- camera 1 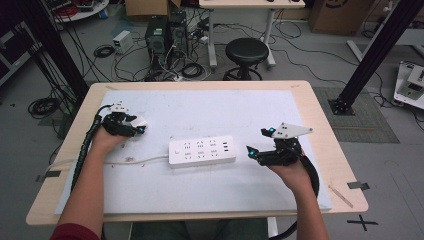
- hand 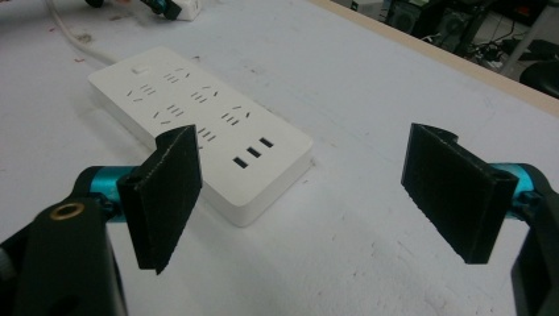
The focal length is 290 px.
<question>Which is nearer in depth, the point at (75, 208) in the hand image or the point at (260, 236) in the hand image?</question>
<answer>The point at (75, 208) in the hand image</answer>
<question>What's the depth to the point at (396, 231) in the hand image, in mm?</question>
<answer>210 millimetres</answer>
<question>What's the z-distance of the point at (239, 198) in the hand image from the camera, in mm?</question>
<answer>189 millimetres</answer>
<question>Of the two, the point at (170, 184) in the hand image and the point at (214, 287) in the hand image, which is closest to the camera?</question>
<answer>The point at (170, 184) in the hand image</answer>
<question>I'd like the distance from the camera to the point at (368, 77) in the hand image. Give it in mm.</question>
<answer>341 millimetres</answer>
